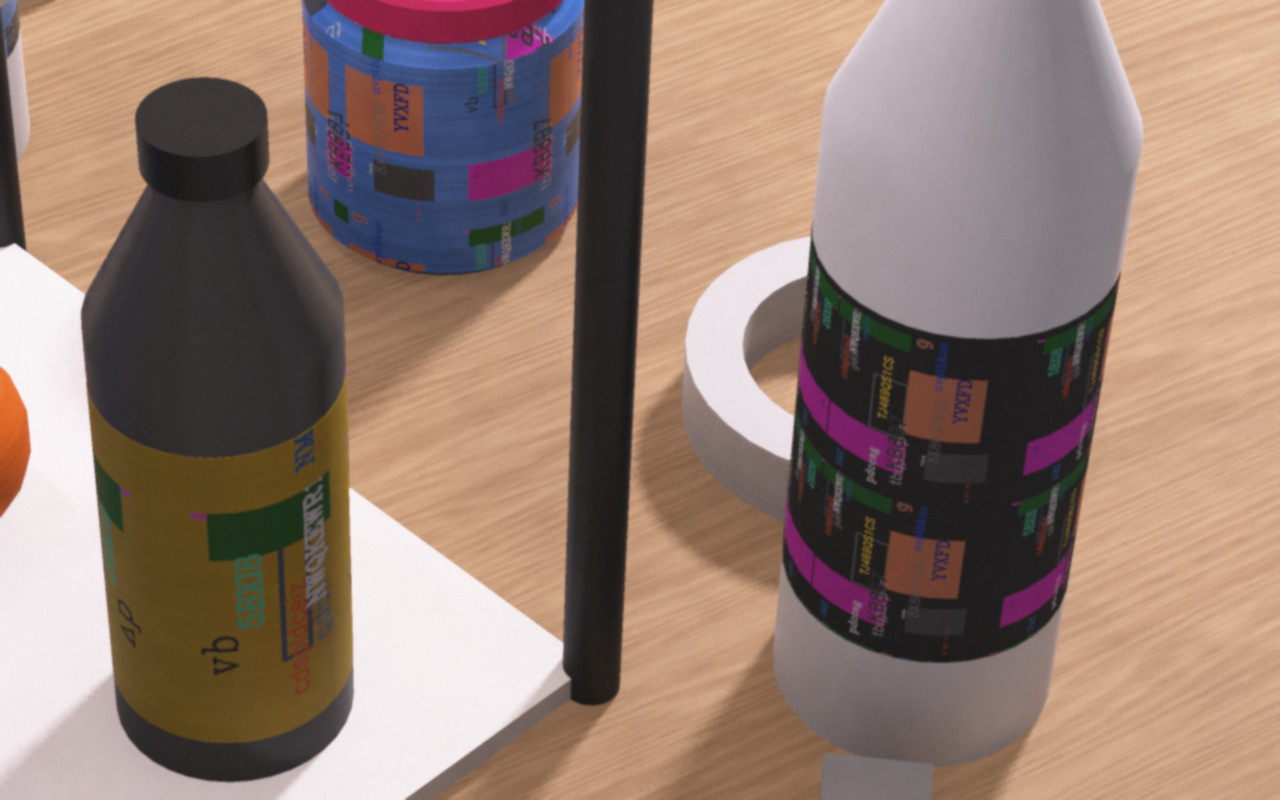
<question>Figure out whether the bottle near (220, 452) or the surface at (524, 110) is nearer the camera.</question>
<answer>The bottle near (220, 452)</answer>
<question>If I'm looking through this camera, how far away is the surface at (74, 415)? (in cm)</question>
<answer>Approx. 98.3 cm</answer>
<question>How far is the surface at (642, 396) from where the picture was taken? (in cm)</question>
<answer>Approx. 101.2 cm</answer>
<question>how far away is the surface at (359, 678) from the camera in this shot
(in cm)</question>
<answer>Approx. 91.0 cm</answer>
<question>Depth to the surface at (931, 759), please. (in cm)</question>
<answer>Approx. 90.3 cm</answer>
